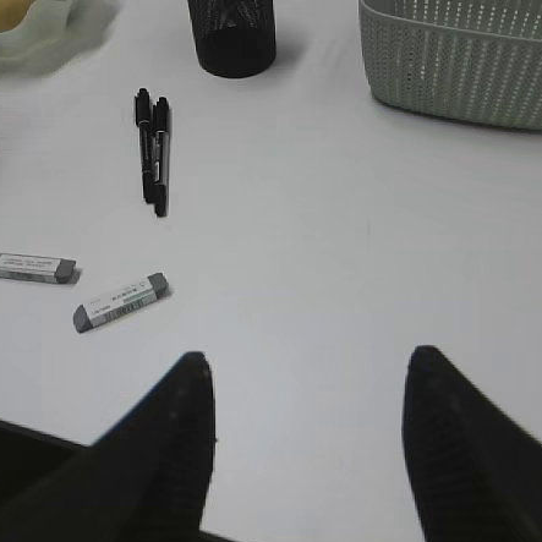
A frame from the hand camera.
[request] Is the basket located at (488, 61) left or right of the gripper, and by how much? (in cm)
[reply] right by 13.9
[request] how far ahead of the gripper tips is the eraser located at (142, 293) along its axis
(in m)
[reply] 0.257
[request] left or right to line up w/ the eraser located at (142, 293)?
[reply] left
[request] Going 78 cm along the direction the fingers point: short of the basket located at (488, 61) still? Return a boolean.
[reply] False
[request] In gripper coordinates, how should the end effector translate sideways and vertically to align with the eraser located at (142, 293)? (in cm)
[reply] left by 10.7, down by 10.3
